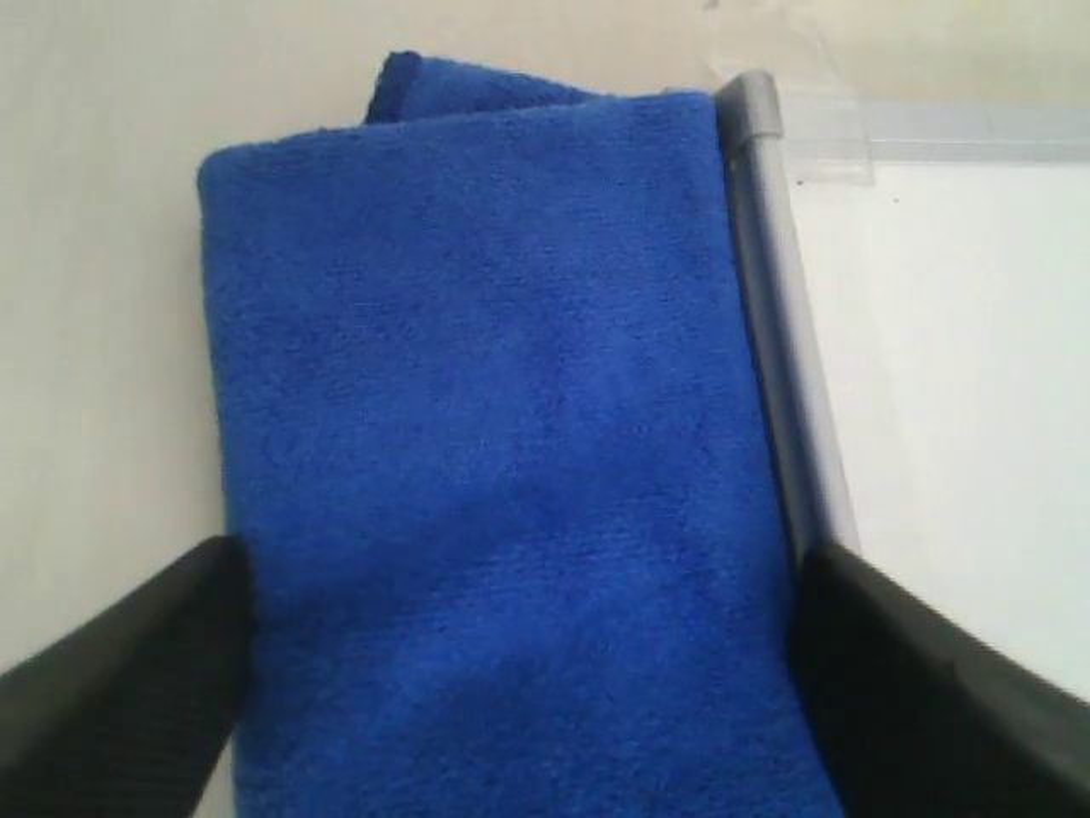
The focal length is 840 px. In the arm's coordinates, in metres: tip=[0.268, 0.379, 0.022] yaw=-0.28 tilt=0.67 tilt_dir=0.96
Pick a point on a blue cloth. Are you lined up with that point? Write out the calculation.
Blue cloth: pixel (496, 428)
Spot straight below the gripper: (538, 598)
Offset right in the image: about -0.009 m
Offset up in the image: about 0.023 m
Image right, in the arm's axes = (cos(yaw), sin(yaw)) = (cos(-0.28), sin(-0.28)) = (0.961, -0.276)
Image up, in the arm's axes = (-sin(yaw), cos(yaw)) = (0.276, 0.961)
Move = offset right * image right + offset up * image up = -0.009 * (0.961, -0.276) + 0.023 * (0.276, 0.961) = (-0.002, 0.025) m
New position = tip + move = (0.268, 0.379) + (-0.002, 0.025) = (0.266, 0.404) m
Distance to move = sqrt((-0.002)^2 + 0.025^2) = 0.025 m
Lined up (within 0.02 m)? 0.025 >= 0.02, so no
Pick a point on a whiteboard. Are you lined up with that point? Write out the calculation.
Whiteboard: pixel (954, 341)
Spot straight below the gripper: (538, 598)
Offset right in the image: about 0.094 m
Offset up in the image: about 0.053 m
Image right, in the arm's axes = (cos(yaw), sin(yaw)) = (cos(-0.28), sin(-0.28)) = (0.961, -0.276)
Image up, in the arm's axes = (-sin(yaw), cos(yaw)) = (0.276, 0.961)
Move = offset right * image right + offset up * image up = 0.094 * (0.961, -0.276) + 0.053 * (0.276, 0.961) = (0.105, 0.025) m
New position = tip + move = (0.268, 0.379) + (0.105, 0.025) = (0.373, 0.404) m
Distance to move = sqrt(0.105^2 + 0.025^2) = 0.108 m
Lined up (within 0.02 m)? 0.108 >= 0.02, so no
